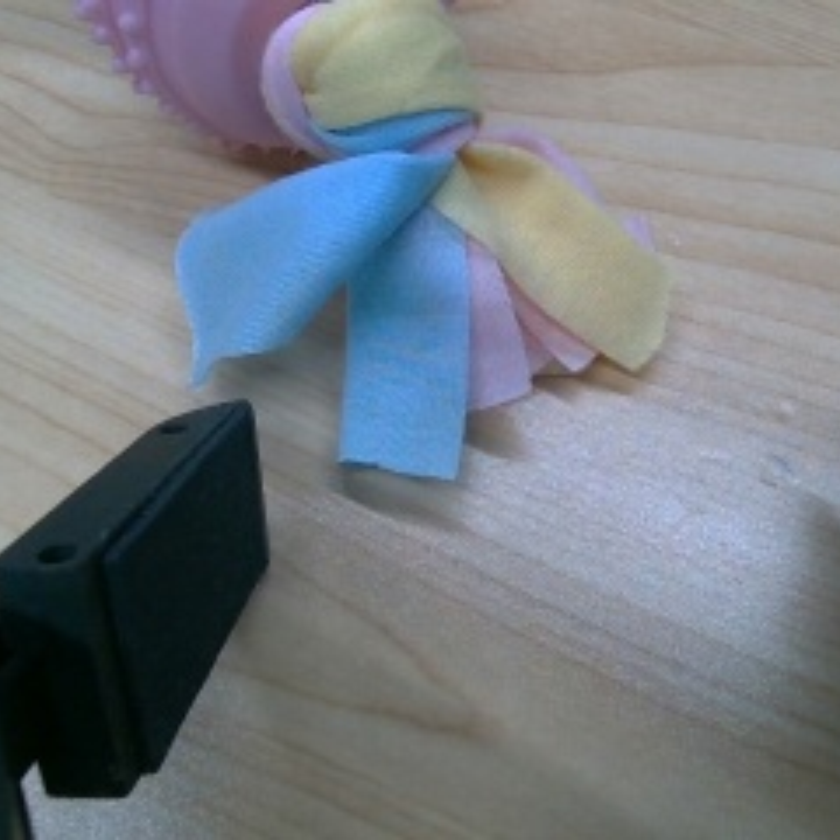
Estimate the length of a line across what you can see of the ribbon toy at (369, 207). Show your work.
Physical size ≈ 5.5 cm
Endpoints: (177, 268), (554, 149)
Apparent size = sqrt((554 - 177)^2 + (268 - 149)^2) = 395 px
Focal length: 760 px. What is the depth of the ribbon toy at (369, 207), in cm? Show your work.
Depth = focal length * physical size / apparent size = 760 * 5.5 / 395 = 10.6 cm
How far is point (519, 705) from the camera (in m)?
0.093
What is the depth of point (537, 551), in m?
0.101
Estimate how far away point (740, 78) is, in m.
0.143
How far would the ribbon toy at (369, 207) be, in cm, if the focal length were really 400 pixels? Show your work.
Depth = focal length * physical size / apparent size = 400 * 5.5 / 395 = 5.6 cm
